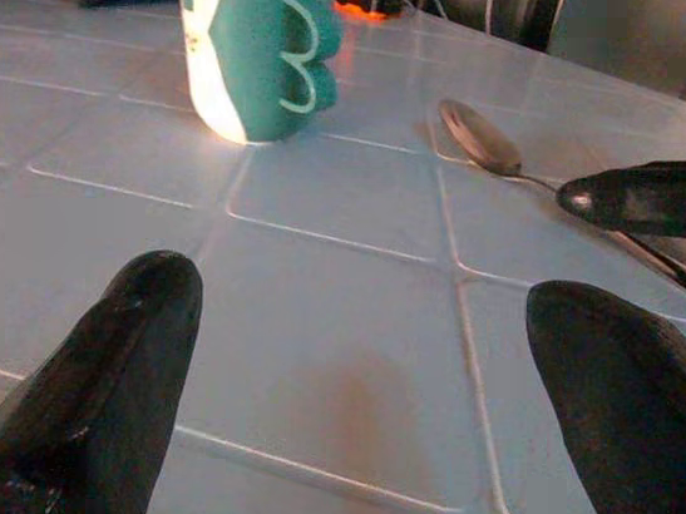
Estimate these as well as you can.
Prompt: I want to know how far pixel (x=608, y=250) is from the camera.
(A) 3 inches
(B) 5 inches
(C) 9 inches
Response: (C)

Prompt: I want to know how far pixel (x=608, y=250) is from pixel (x=315, y=152).
(A) 6 inches
(B) 3 inches
Response: (A)

Prompt: Check which of pixel (x=469, y=38) and pixel (x=508, y=272) is farther from the camera.
(A) pixel (x=508, y=272)
(B) pixel (x=469, y=38)
Response: (B)

